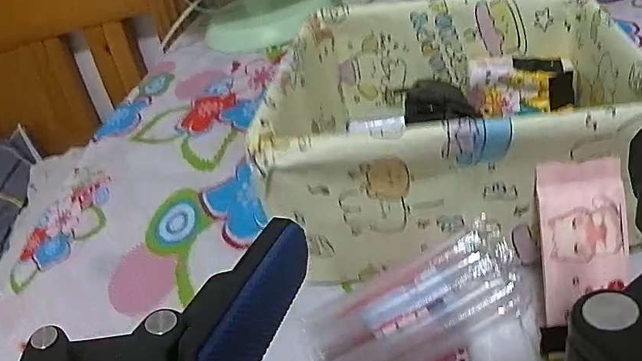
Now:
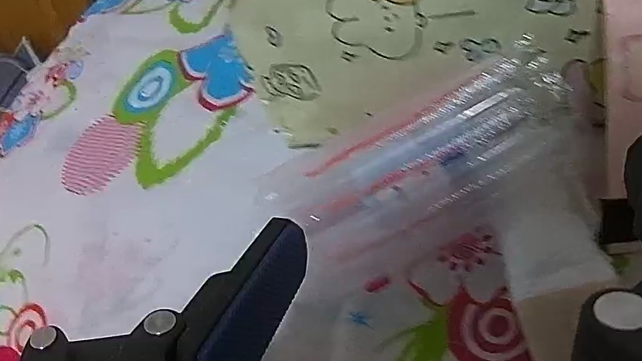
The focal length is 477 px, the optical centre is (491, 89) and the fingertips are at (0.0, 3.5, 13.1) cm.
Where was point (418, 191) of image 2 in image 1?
[412, 328]
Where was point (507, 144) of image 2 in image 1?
[473, 294]
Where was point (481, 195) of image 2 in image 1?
[456, 327]
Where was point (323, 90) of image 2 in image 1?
[337, 252]
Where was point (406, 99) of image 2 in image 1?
[399, 258]
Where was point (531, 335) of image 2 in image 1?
out of view
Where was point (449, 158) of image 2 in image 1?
[433, 305]
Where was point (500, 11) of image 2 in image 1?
[463, 200]
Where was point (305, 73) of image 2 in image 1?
[323, 242]
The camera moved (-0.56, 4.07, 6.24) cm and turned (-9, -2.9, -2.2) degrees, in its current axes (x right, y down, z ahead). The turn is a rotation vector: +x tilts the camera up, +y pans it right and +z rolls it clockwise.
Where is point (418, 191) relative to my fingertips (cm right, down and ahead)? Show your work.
In image 1: (412, 328)
Lens distortion: too large to triangulate
Depth ≈ 13.6 cm
Right of the camera = (x - centre x) * depth / focal length = (418 - 491) * 13.6 / 477 = -2.1 cm
Down from the camera = (y - centre y) * depth / focal length = (191 - 89) * 13.6 / 477 = 2.9 cm
Offset = (right, down, depth) - fingertips = (-2.1, 2.9, 13.6) - (0.0, 3.5, 13.1) = (-2.1, -0.6, 0.5) cm
Between the fingers? maybe
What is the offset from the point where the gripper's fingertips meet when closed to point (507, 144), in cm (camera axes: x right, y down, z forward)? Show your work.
In image 1: (473, 294)
Lens distortion: too large to triangulate
Depth ≈ 13.9 cm
Right of the camera = (x - centre x) * depth / focal length = (507 - 491) * 13.9 / 477 = 0.5 cm
Down from the camera = (y - centre y) * depth / focal length = (144 - 89) * 13.9 / 477 = 1.6 cm
Offset = (right, down, depth) - fingertips = (0.5, 1.6, 13.9) - (0.0, 3.5, 13.1) = (0.5, -1.9, 0.8) cm
Between the fingers? maybe
